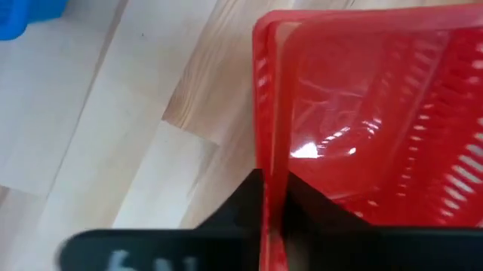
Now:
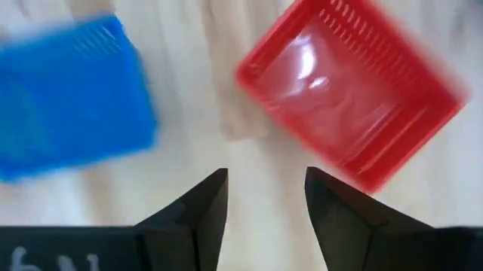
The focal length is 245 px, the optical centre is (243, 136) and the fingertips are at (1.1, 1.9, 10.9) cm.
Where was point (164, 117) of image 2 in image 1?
[72, 16]
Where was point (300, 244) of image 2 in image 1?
out of view
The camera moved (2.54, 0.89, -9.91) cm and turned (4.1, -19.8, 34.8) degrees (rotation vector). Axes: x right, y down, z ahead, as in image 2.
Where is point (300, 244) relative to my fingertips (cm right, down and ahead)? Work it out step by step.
Same point in image 1: out of view, so can't triangulate
Depth by eye ≈ 28.4 cm
Right of the camera = (x − centre x) × depth / focal length = (300 − 243) × 28.4 / 245 = 6.6 cm
Down from the camera = (y − centre y) × depth / focal length = (244 − 136) × 28.4 / 245 = 12.5 cm
From the fingertips = (right, down, depth) − fingertips = (6.6, 12.5, 28.4) − (1.1, 1.9, 10.9) = (5.5, 10.6, 17.5) cm
Between the fingers? no
